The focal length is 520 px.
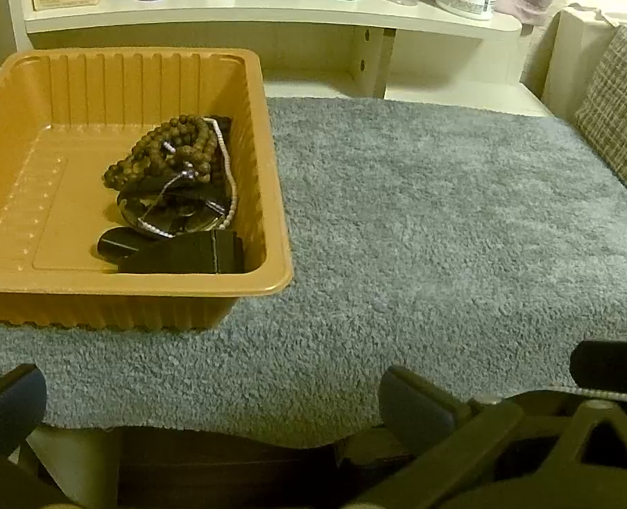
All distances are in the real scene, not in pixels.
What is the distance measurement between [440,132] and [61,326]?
372mm

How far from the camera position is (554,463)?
0.230 feet

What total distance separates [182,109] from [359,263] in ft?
0.676

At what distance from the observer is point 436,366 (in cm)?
30.4

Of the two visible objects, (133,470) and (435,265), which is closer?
(435,265)

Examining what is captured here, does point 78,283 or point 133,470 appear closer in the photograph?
point 78,283

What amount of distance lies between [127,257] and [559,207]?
35.1 cm

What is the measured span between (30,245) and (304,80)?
1.114ft

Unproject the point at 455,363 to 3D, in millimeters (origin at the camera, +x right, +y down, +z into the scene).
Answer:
(89, 66, 308)

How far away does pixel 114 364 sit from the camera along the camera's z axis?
26.4 cm

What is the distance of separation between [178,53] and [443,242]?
257 millimetres

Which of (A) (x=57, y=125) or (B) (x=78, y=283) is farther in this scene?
(A) (x=57, y=125)

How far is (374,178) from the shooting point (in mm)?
403

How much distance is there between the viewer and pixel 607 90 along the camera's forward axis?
484 mm

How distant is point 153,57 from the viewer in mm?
388

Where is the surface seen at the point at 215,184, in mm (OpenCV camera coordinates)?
(-63, -45, 329)

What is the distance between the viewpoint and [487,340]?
31.0cm

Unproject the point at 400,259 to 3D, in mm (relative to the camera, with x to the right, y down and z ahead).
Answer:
(58, 3, 340)

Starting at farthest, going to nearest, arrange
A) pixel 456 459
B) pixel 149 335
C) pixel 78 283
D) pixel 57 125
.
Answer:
pixel 57 125 > pixel 149 335 > pixel 78 283 > pixel 456 459

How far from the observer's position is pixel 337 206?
1.221ft

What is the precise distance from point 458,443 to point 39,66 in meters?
0.427

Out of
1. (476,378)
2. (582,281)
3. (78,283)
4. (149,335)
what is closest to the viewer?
(78,283)

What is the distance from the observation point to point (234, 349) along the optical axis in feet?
0.915
